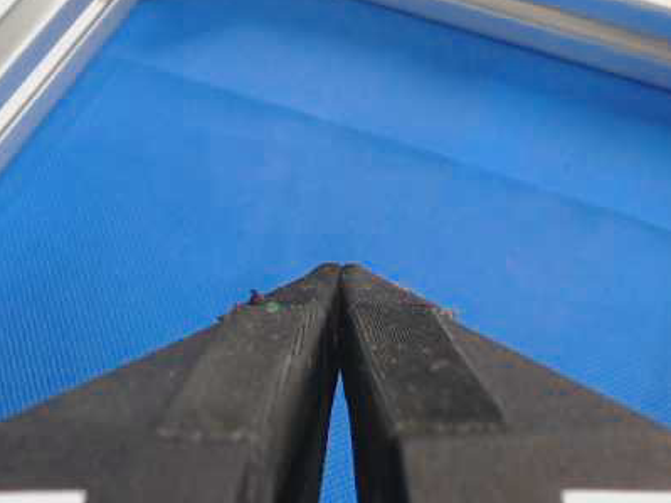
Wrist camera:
Which of pixel (x=498, y=370) and pixel (x=567, y=177) is at the greater distance from the camera?
pixel (x=567, y=177)

Compute the norm of the vector from pixel (x=458, y=431) to pixel (x=298, y=315).
~4.2 centimetres

Does pixel (x=624, y=86) or pixel (x=658, y=303) sit farther from the camera?
pixel (x=624, y=86)

Compare the depth of pixel (x=374, y=206) and pixel (x=298, y=315); which is closer to the camera?
pixel (x=298, y=315)

Pixel (x=458, y=431) is how far from the camera?
~8.0 centimetres

